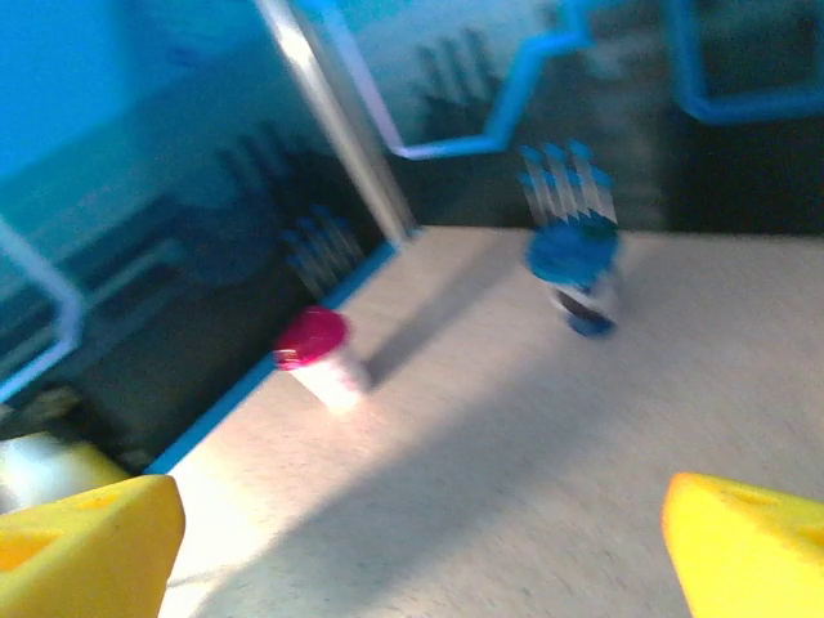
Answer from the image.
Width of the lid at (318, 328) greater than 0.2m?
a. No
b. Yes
a.

